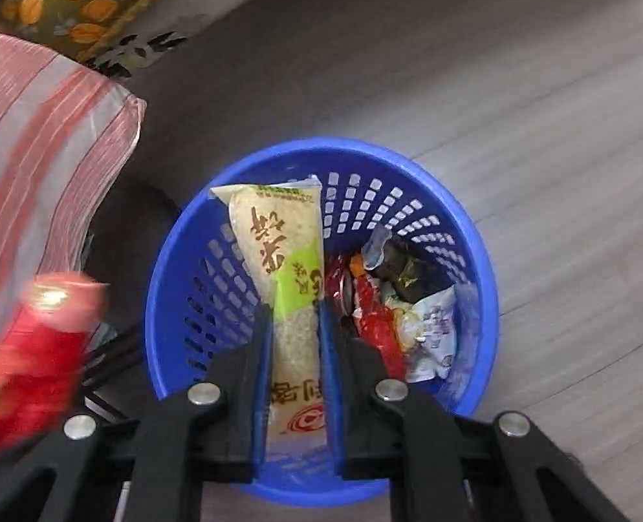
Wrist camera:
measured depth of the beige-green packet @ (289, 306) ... 11 cm
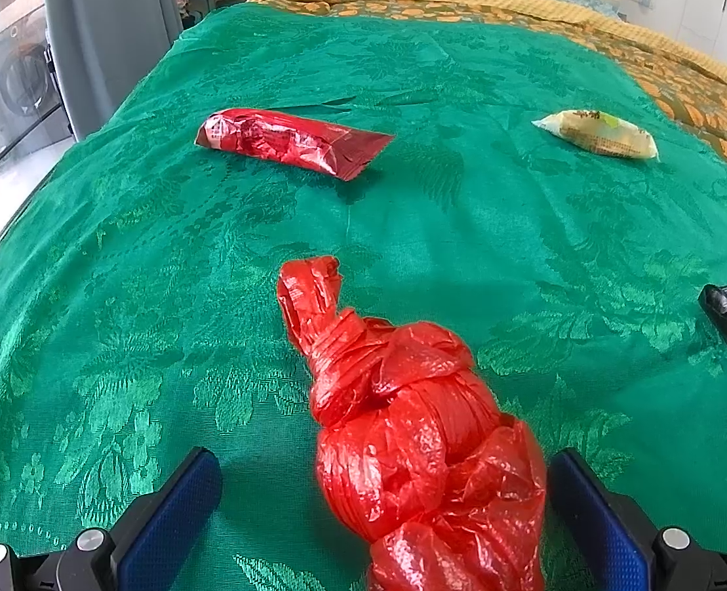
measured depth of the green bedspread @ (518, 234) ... 18 cm
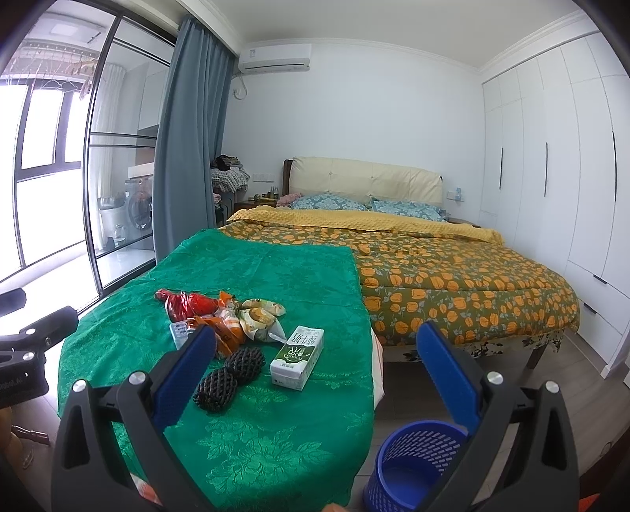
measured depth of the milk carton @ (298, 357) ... 33 cm
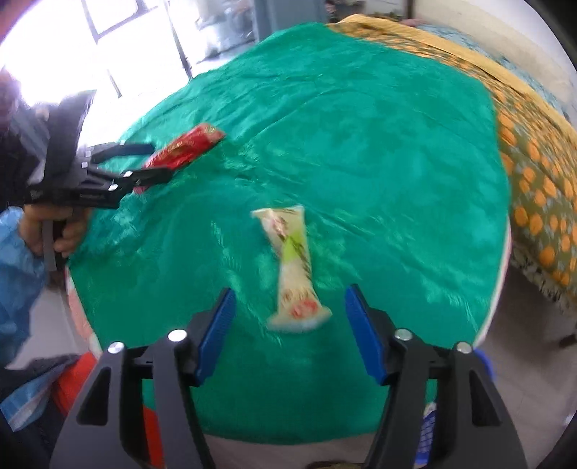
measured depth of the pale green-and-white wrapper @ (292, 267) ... 14 cm
